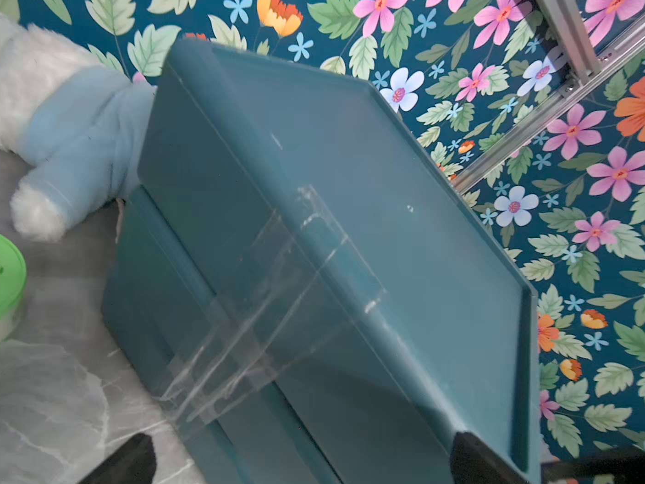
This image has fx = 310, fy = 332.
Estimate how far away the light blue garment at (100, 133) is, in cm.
26.1
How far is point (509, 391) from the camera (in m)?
0.138
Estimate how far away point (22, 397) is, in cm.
21.0
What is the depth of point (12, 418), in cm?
20.2
